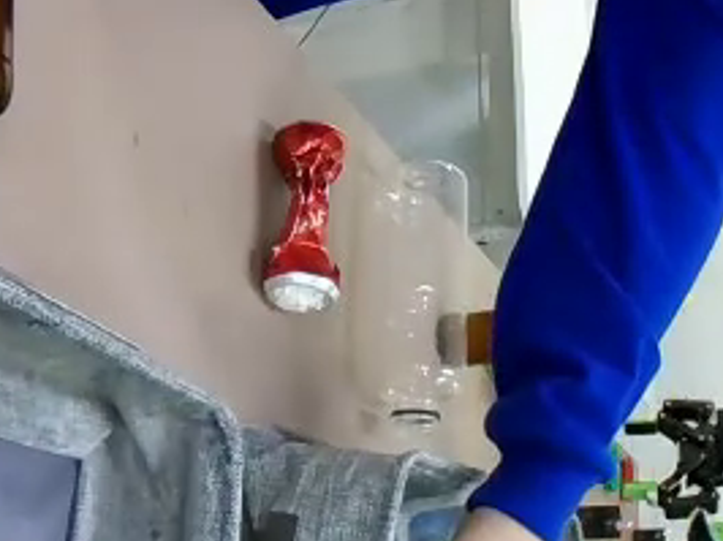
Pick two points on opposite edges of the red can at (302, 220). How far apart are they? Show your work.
Real size ≈ 13.0 cm
Edge pixels: (299, 314), (306, 123)
Size in pixels = sqrt((306 - 299)^2 + (314 - 123)^2) = 191 px
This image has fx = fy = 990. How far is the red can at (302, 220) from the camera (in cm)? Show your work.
Distance = focal length * real size / size in pixels = 990 * 13.0 / 191 = 67.4 cm
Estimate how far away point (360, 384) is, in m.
0.789
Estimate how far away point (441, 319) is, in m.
0.984
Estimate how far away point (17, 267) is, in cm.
44.5
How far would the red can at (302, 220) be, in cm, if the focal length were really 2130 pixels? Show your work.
Distance = focal length * real size / size in pixels = 2130 * 13.0 / 191 = 145.0 cm
